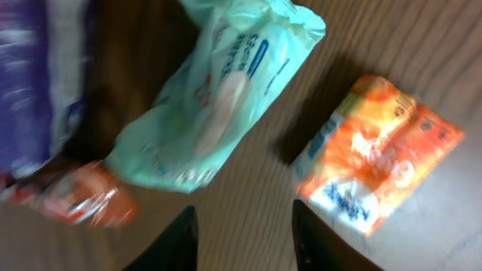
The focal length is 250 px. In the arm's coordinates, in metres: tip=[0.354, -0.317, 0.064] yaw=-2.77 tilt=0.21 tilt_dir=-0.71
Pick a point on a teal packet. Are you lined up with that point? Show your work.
Teal packet: at (261, 34)
Spot straight below the gripper: (249, 160)
Gap right in the picture ≈ 0.008 m
Gap up in the picture ≈ 0.072 m
Picture right, in the arm's axes = (cos(yaw), sin(yaw)) = (cos(-2.77), sin(-2.77)) = (-0.932, -0.363)
Picture up, in the arm's axes = (-sin(yaw), cos(yaw)) = (0.363, -0.932)
Move = gap right × picture right + gap up × picture up = 0.008 × (-0.932, -0.363) + 0.072 × (0.363, -0.932) = (0.019, -0.070) m
New position = tip + move = (0.354, -0.317) + (0.019, -0.070) = (0.373, -0.387) m
Length of the move = √(0.019² + (-0.070)²) = 0.073 m
Lined up (within 0.02 m)? 0.073 ≥ 0.02, so no
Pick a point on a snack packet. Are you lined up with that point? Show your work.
Snack packet: at (384, 140)
Spot straight below the gripper: (249, 160)
Gap right in the picture ≈ 0.071 m
Gap up in the picture ≈ 0.023 m
Picture right, in the arm's axes = (cos(yaw), sin(yaw)) = (cos(-2.77), sin(-2.77)) = (-0.932, -0.363)
Picture up, in the arm's axes = (-sin(yaw), cos(yaw)) = (0.363, -0.932)
Move = gap right × picture right + gap up × picture up = 0.071 × (-0.932, -0.363) + 0.023 × (0.363, -0.932) = (-0.058, -0.047) m
New position = tip + move = (0.354, -0.317) + (-0.058, -0.047) = (0.296, -0.364) m
Length of the move = √((-0.058)² + (-0.047)²) = 0.075 m
Lined up (within 0.02 m)? 0.075 ≥ 0.02, so no
